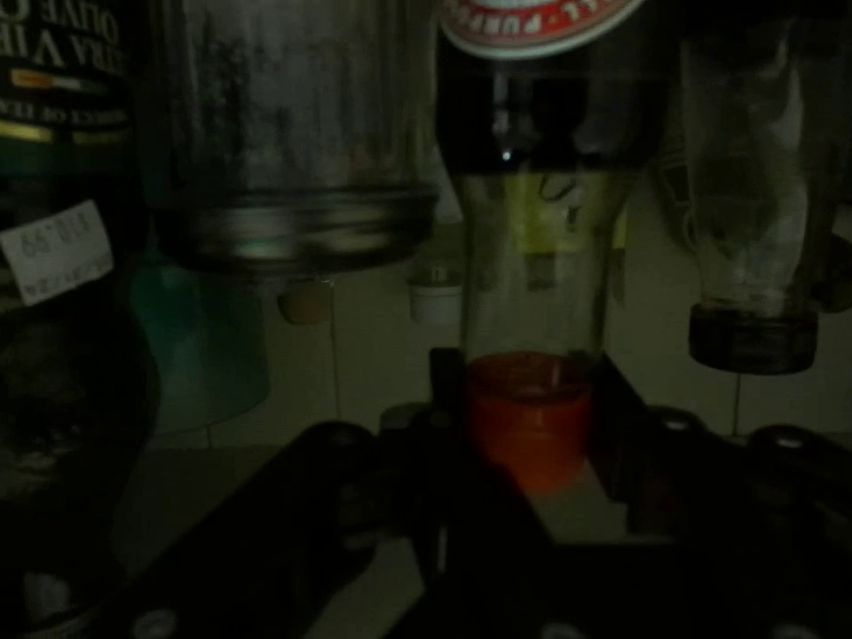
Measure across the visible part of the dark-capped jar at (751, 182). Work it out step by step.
Physical size ≈ 4.9 cm
Opposite edges: (689, 177), (842, 191)
Size in pixels = √((842 - 689)² + (191 - 177)²) = 154 px
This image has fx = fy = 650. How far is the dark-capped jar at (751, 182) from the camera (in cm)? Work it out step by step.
Distance from the camera = focal length × physical size / size in pixels = 650 × 4.9 / 154 = 20.7 cm
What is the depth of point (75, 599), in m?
0.160
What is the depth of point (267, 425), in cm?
41.7
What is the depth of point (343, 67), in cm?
14.7
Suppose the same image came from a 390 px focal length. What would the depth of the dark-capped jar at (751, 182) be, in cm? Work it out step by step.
Distance from the camera = focal length × physical size / size in pixels = 390 × 4.9 / 154 = 12.4 cm
